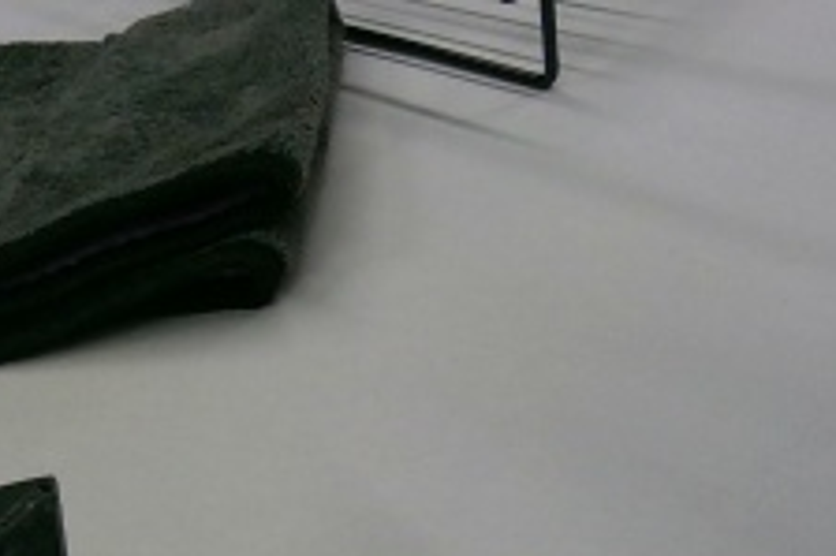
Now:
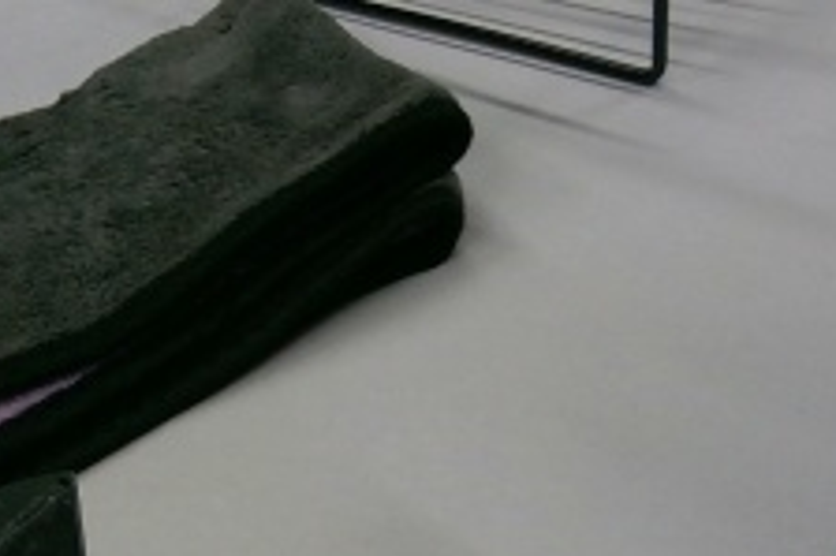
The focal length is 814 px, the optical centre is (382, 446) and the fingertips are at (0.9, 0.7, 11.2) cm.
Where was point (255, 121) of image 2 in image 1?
[192, 115]
